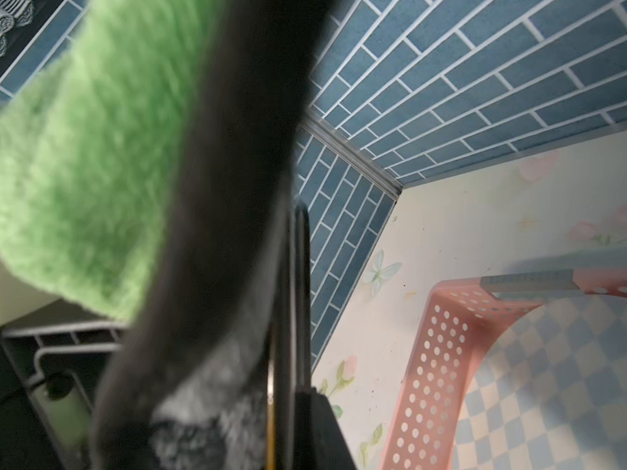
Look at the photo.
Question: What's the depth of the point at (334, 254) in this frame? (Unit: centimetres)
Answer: about 75.2 centimetres

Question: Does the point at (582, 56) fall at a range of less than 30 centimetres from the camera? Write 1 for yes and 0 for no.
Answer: 0

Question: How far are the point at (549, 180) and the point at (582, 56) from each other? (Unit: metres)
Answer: about 0.143 metres

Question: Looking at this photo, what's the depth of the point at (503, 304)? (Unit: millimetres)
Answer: about 348 millimetres

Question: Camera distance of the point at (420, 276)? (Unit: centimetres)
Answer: about 55.5 centimetres

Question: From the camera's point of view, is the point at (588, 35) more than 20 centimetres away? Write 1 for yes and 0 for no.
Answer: 1

